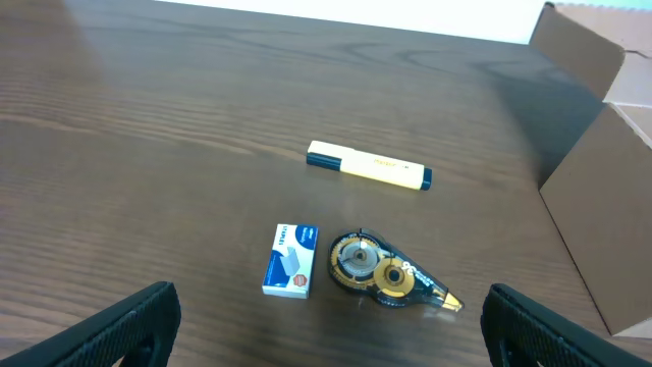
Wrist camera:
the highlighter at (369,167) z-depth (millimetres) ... 305
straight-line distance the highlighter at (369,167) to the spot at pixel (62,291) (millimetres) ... 248
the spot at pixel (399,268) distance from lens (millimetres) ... 233
